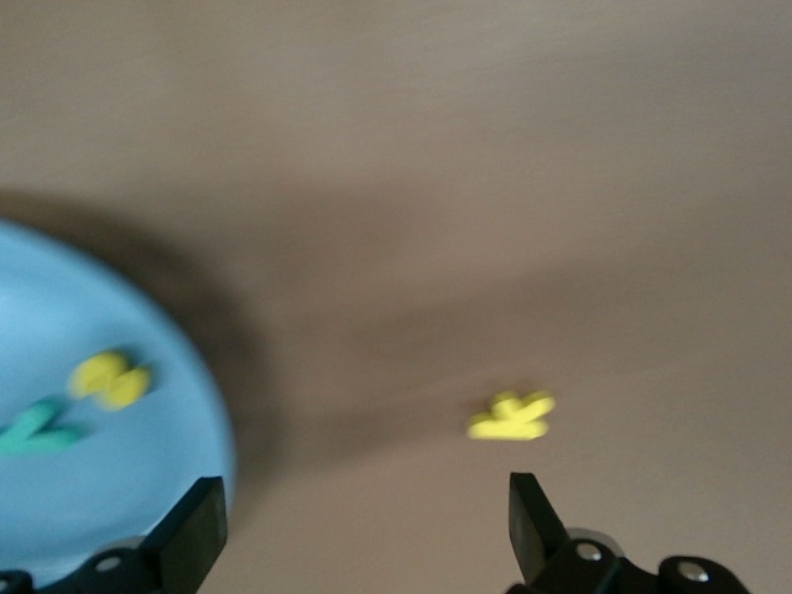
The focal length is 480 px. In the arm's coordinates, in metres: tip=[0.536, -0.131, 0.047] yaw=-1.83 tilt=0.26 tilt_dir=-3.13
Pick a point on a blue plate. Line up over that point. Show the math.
Blue plate: at (103, 451)
Where the gripper would land: (367, 396)
Error right in the picture ≈ -0.119 m
Error up in the picture ≈ -0.017 m
Picture right, in the arm's axes = (cos(yaw), sin(yaw)) = (cos(-1.83), sin(-1.83)) = (-0.256, -0.967)
Picture up, in the arm's axes = (-sin(yaw), cos(yaw)) = (0.967, -0.256)
Move = error right × picture right + error up × picture up = -0.119 × (-0.256, -0.967) + (-0.017) × (0.967, -0.256) = (0.014, 0.119) m
Goal = tip + move = (0.536, -0.131) + (0.014, 0.119) = (0.550, -0.012) m
Length of the move = √(0.014² + 0.119²) = 0.120 m
Lined up before moving (within 0.02 m)? 0.120 ≥ 0.02, so no
